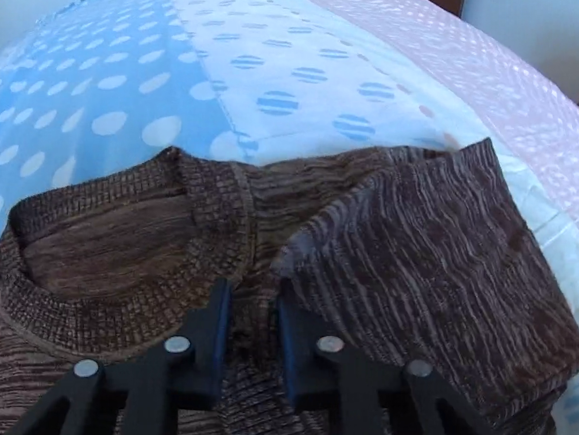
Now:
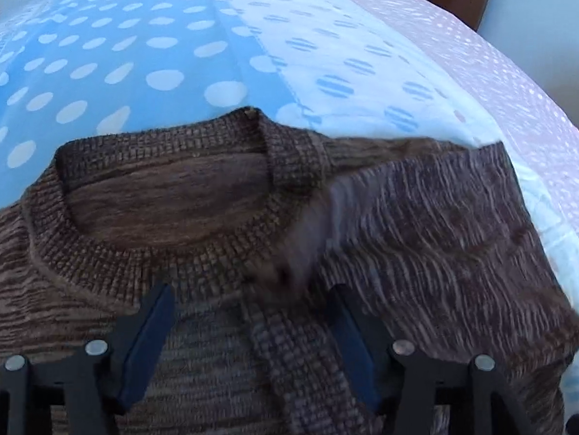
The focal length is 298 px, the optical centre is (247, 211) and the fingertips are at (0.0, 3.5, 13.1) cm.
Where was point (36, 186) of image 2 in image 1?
[0, 243]
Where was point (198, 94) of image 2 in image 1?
[137, 135]
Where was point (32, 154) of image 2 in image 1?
[1, 209]
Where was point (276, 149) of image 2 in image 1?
[195, 190]
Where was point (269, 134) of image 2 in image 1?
[188, 174]
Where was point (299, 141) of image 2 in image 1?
[221, 176]
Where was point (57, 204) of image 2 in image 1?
[16, 260]
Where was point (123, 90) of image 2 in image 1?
[73, 138]
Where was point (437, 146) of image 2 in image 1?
[386, 155]
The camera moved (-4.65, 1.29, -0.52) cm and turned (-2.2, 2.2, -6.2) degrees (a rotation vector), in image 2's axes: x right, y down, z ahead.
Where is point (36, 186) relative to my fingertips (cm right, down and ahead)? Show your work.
Same point in image 1: (0, 243)
Lens distortion: too large to triangulate
Estimated depth ≈ 15.1 cm
Right of the camera ≈ -13.1 cm
Down from the camera ≈ -1.5 cm
From the fingertips = (right, down, depth) − fingertips = (-13.1, -1.5, 15.1) − (0.0, 3.5, 13.1) = (-13.1, -5.0, 2.0) cm
Between the fingers? no
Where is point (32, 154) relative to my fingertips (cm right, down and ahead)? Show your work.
Same point in image 1: (1, 209)
Lens distortion: too large to triangulate
Estimated depth ≈ 18.6 cm
Right of the camera ≈ -16.8 cm
Down from the camera ≈ -4.4 cm
From the fingertips = (right, down, depth) − fingertips = (-16.8, -4.4, 18.6) − (0.0, 3.5, 13.1) = (-16.8, -7.9, 5.5) cm
Between the fingers? no
